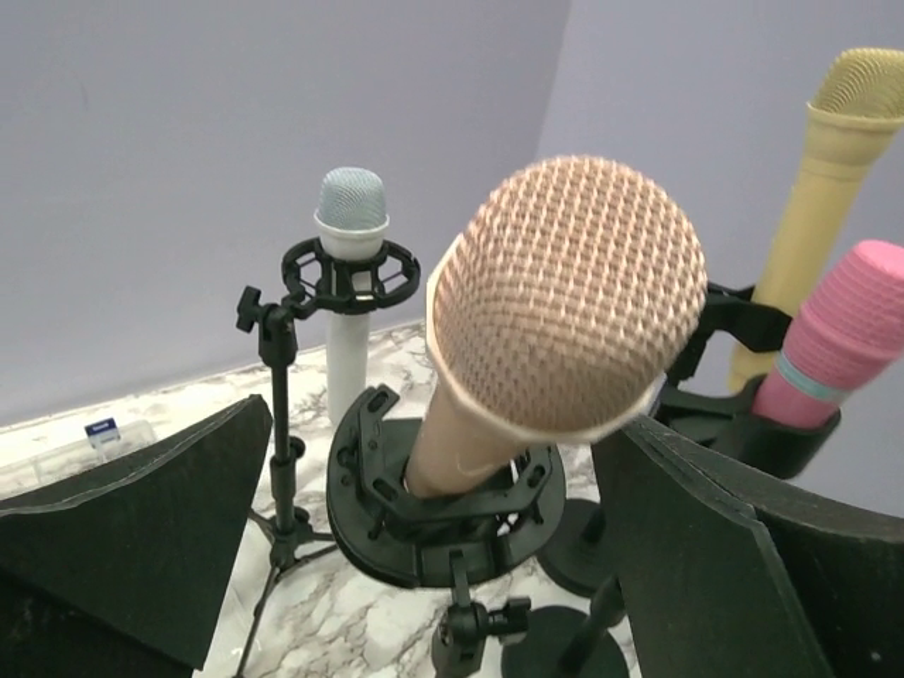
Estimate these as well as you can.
left/right distance from the fingertips to the pink microphone at <845, 335> -> About 7.0 inches right.
left/right distance from the fingertips to the yellow microphone at <855, 113> -> About 8.7 inches right.
left/right distance from the fingertips to the white microphone at <349, 218> -> About 2.4 inches left.
Would a 5 inches advance of the TCP along its approach vector fall short of the pink microphone at <845, 335>? True or false? -> False
How far should the end effector advance along its axis to be level with the yellow microphone at <855, 113>? -> About 8.0 inches along the axis.
